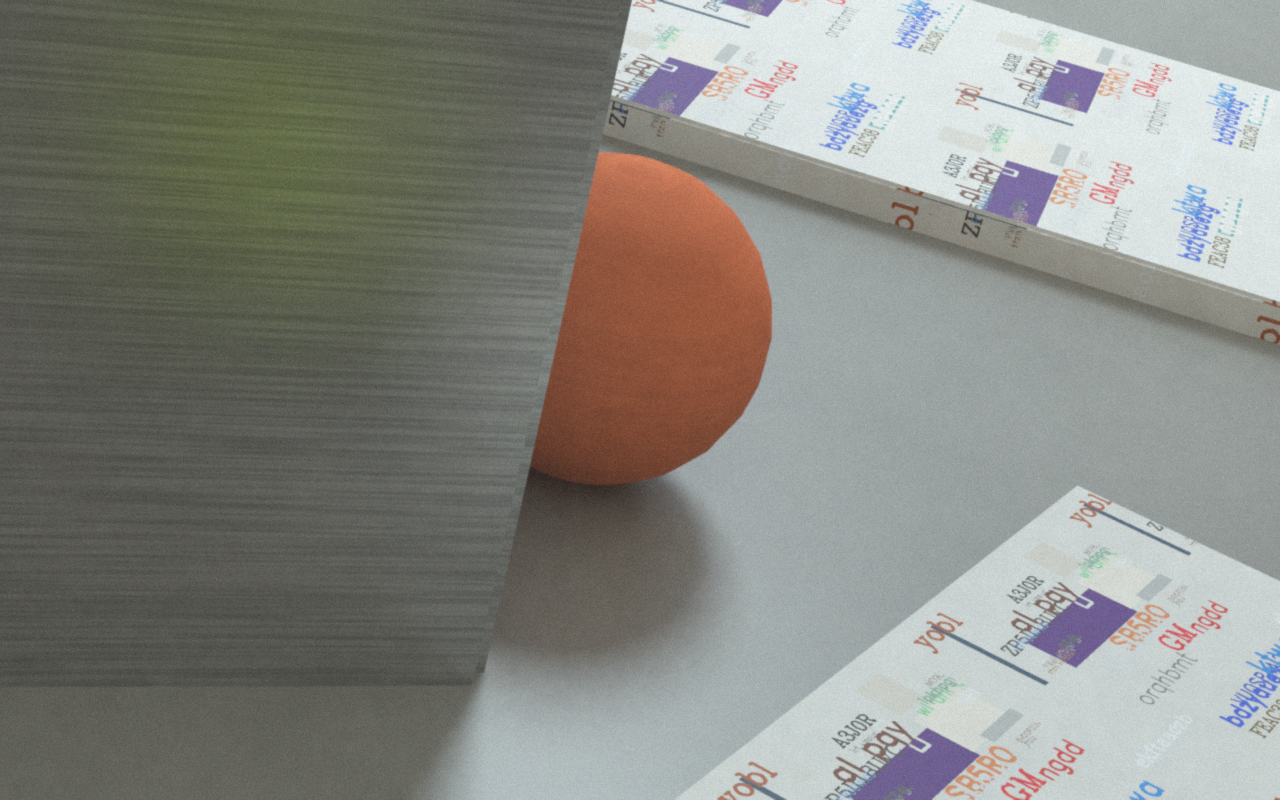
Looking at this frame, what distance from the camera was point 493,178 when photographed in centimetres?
36.3

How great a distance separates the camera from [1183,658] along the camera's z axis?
0.410 metres

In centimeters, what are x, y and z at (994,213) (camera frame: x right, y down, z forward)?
(7.8, -4.1, 59.3)

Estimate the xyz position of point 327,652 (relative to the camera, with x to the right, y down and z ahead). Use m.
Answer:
(-0.046, 0.037, 0.394)

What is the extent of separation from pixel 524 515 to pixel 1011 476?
103 mm

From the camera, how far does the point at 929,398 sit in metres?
0.526

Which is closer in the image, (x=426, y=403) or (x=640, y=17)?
(x=426, y=403)

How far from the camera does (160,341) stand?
36.0 cm

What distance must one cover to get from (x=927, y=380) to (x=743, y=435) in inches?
2.13

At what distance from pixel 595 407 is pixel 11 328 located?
11.3 cm

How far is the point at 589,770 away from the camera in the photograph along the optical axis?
392mm

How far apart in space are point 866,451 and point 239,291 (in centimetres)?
17.2

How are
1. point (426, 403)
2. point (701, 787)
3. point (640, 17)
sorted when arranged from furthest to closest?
point (640, 17)
point (426, 403)
point (701, 787)

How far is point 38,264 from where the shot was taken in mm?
349

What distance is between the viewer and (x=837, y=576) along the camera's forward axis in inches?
18.00

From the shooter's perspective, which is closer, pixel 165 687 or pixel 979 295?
pixel 165 687

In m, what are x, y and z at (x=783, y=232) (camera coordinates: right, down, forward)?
(0.031, -0.036, 0.583)

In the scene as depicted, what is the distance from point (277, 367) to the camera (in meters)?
0.368

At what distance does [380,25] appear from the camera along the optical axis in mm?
347

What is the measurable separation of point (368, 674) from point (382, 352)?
0.179 feet

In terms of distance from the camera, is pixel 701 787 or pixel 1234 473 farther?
pixel 1234 473

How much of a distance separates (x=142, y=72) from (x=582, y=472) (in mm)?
133

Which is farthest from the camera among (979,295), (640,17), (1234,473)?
(640,17)
